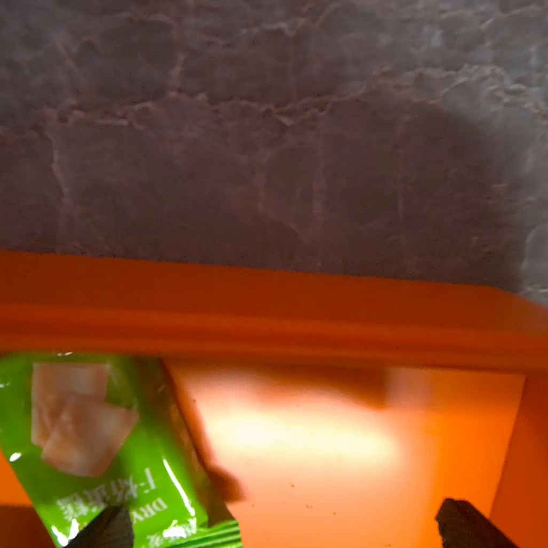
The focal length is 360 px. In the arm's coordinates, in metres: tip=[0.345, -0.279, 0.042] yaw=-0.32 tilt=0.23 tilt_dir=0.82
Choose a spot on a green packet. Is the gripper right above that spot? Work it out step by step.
Green packet: pixel (153, 478)
Spot straight below the gripper: (279, 457)
Offset right in the image ≈ -0.036 m
Offset up in the image ≈ 0.007 m (measured parallel to the ground, though from here the point appears below the landing spot)
Image right, in the arm's axes = (cos(yaw), sin(yaw)) = (cos(-0.32), sin(-0.32)) = (0.949, -0.315)
Image up, in the arm's axes = (-sin(yaw), cos(yaw)) = (0.315, 0.949)
Move = offset right * image right + offset up * image up = -0.036 * (0.949, -0.315) + 0.007 * (0.315, 0.949) = (-0.032, 0.018) m
Target = tip + move = (0.345, -0.279) + (-0.032, 0.018) = (0.313, -0.261) m
Length of the move = sqrt((-0.032)^2 + 0.018^2) = 0.037 m
Lined up (within 0.02 m)? 0.037 >= 0.02, so no
